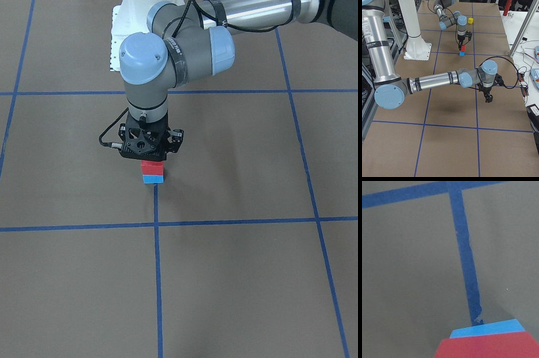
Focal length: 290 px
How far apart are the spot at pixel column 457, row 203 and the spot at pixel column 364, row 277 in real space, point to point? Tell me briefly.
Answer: Around 9.0 cm, point to point.
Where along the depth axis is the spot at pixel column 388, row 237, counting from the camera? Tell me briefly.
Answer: Depth: 22.6 cm.
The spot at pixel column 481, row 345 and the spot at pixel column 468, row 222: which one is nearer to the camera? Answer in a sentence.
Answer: The spot at pixel column 481, row 345 sits closer.
